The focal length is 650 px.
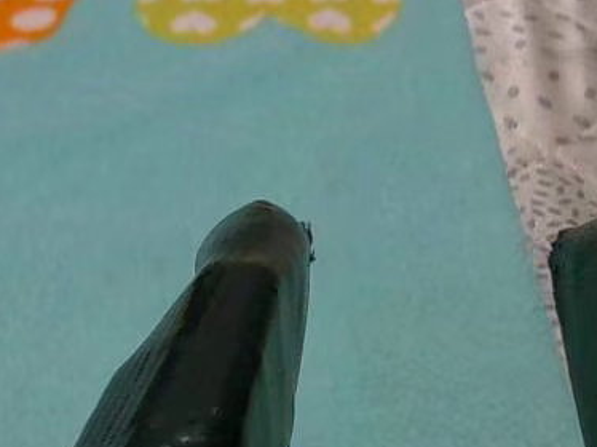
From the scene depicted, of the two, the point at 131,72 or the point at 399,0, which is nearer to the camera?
the point at 131,72

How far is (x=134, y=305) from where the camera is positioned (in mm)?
192

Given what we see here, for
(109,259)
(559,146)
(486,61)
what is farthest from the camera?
(486,61)

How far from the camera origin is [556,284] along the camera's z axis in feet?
0.331

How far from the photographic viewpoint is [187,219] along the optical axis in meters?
0.215

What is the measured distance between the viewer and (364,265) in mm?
207

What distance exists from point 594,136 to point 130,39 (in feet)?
0.684

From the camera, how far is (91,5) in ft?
1.063

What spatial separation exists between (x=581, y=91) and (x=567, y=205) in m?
0.075

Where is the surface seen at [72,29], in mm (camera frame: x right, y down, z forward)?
(-102, -88, 308)

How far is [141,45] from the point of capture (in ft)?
0.976

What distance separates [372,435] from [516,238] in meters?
0.088

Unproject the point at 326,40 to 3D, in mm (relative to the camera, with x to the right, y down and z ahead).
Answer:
(13, -84, 299)

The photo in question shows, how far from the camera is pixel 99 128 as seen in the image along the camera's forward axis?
25.4cm

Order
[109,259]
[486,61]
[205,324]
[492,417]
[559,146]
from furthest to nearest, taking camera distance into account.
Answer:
1. [486,61]
2. [559,146]
3. [109,259]
4. [492,417]
5. [205,324]

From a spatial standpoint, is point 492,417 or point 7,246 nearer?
point 492,417

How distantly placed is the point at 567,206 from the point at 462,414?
0.322 feet

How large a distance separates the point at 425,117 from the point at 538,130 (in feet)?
0.160

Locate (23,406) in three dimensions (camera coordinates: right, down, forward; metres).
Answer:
(-0.069, 0.046, 0.175)

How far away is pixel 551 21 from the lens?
31.7 cm

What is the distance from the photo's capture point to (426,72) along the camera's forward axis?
281mm

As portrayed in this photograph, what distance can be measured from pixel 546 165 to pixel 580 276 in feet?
0.561
